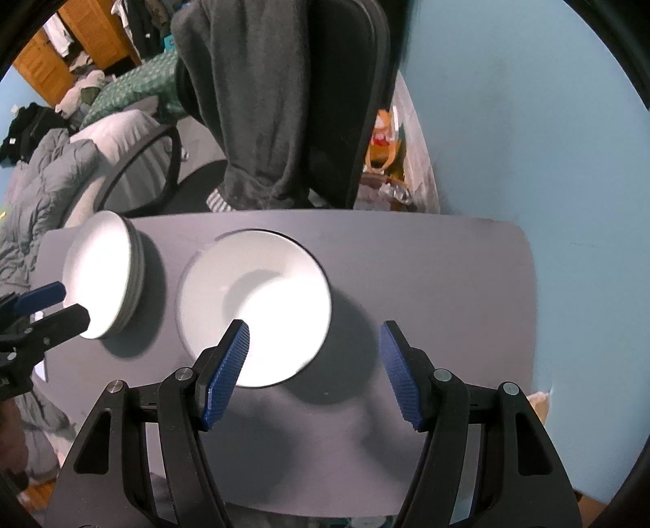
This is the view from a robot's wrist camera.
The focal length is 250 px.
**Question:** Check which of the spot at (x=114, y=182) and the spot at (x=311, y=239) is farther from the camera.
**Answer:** The spot at (x=114, y=182).

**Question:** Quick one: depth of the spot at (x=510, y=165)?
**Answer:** 26.1 centimeters.

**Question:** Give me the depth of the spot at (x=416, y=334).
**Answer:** 23.3 centimeters.

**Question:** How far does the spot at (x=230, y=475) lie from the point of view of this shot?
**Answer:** 20.5 centimeters.

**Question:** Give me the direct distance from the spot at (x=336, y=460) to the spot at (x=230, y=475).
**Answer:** 12.9 centimeters.

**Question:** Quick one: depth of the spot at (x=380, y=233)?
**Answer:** 25.6 centimeters.

